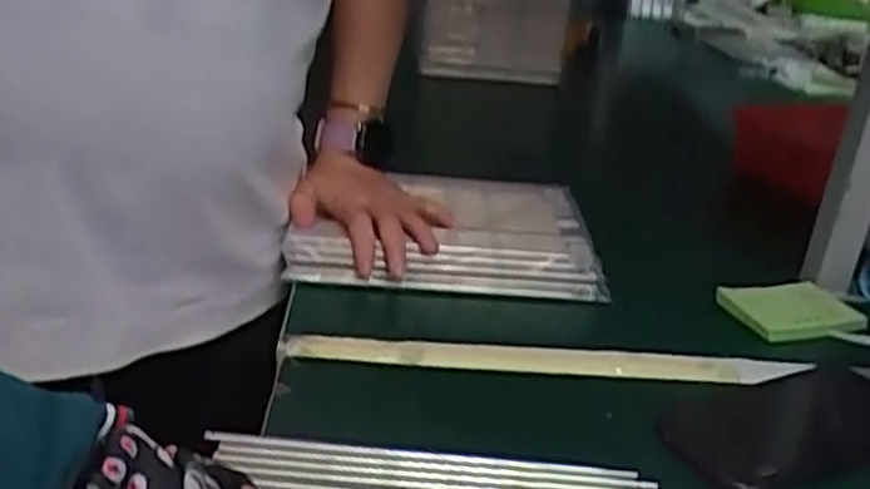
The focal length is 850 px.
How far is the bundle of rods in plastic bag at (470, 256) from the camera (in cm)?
74.2
